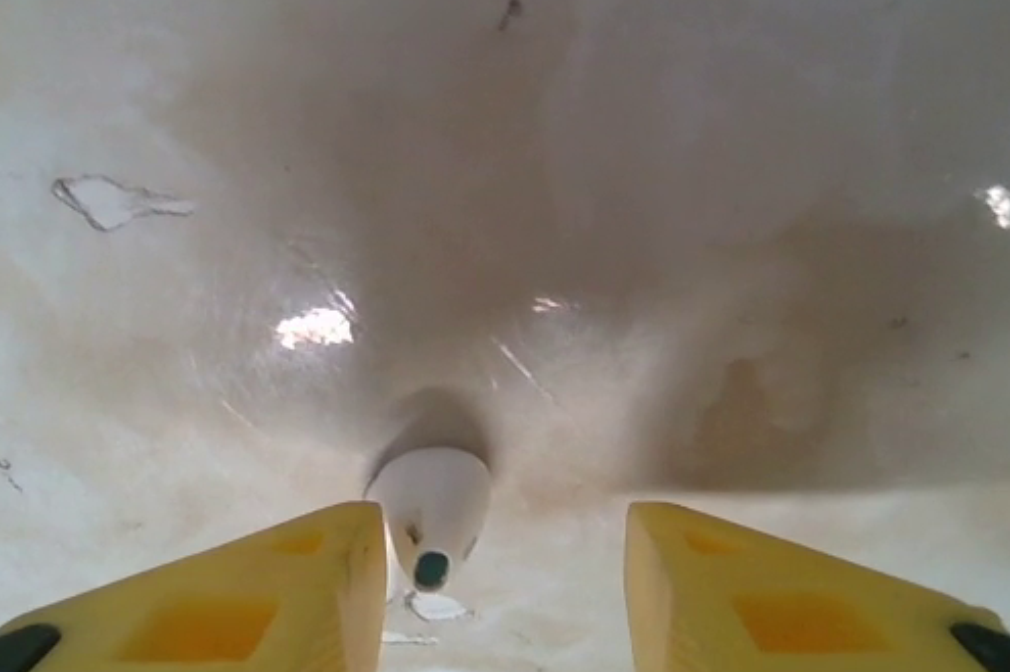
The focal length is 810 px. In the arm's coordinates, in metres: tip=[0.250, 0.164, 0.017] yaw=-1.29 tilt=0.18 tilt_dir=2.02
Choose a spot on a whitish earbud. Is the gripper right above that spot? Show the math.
Whitish earbud: pixel (434, 499)
Spot straight below the gripper: (519, 483)
Gap right in the image ≈ -0.009 m
Gap up in the image ≈ 0.004 m
Image right, in the arm's axes = (cos(yaw), sin(yaw)) = (cos(-1.29), sin(-1.29)) = (0.277, -0.961)
Image up, in the arm's axes = (-sin(yaw), cos(yaw)) = (0.961, 0.277)
Move = gap right × image right + gap up × image up = -0.009 × (0.277, -0.961) + 0.004 × (0.961, 0.277) = (0.001, 0.010) m
Target = tip + move = (0.250, 0.164) + (0.001, 0.010) = (0.251, 0.174) m
Distance to move = √(0.001² + 0.010²) = 0.010 m
Lined up (within 0.02 m)? 0.010 < 0.02, so yes
